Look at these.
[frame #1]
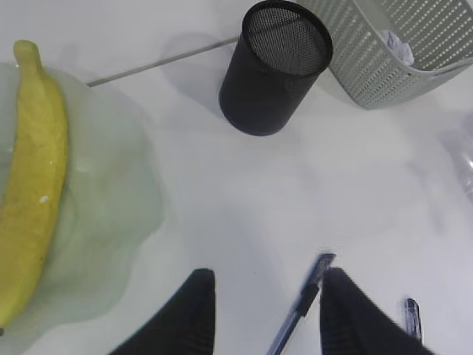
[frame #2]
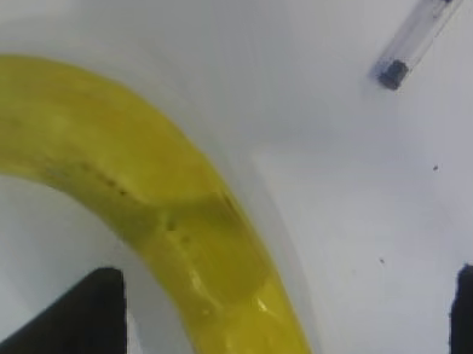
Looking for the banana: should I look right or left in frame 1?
Left.
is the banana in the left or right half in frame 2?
Left.
